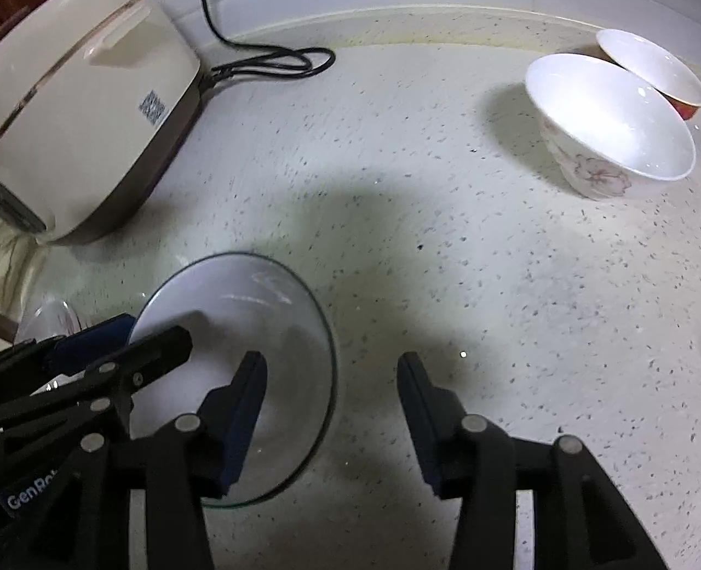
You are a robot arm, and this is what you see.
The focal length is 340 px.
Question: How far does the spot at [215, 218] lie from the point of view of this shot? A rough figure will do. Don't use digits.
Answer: Twenty-three centimetres

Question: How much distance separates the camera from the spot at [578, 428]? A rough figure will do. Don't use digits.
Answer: Twelve centimetres

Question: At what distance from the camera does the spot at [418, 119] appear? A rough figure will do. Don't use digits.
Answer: Twenty-two centimetres

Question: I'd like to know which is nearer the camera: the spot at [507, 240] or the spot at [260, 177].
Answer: The spot at [507, 240]

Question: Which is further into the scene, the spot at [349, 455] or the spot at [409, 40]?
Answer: The spot at [409, 40]

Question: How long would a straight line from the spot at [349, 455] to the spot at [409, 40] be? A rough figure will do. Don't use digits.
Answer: Thirty-six centimetres

